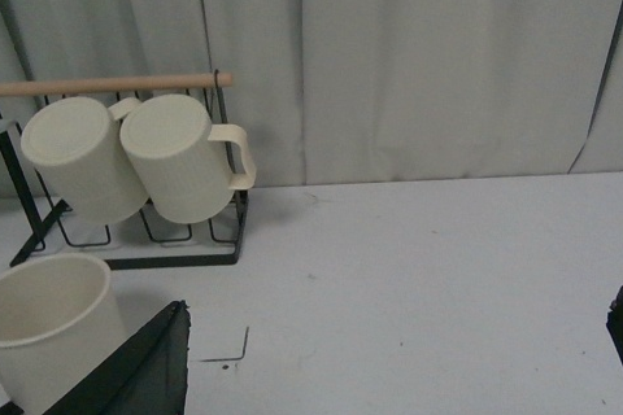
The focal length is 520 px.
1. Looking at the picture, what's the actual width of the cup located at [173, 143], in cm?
About 9.4 centimeters.
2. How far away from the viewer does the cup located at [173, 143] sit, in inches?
Its depth is about 16.6 inches.
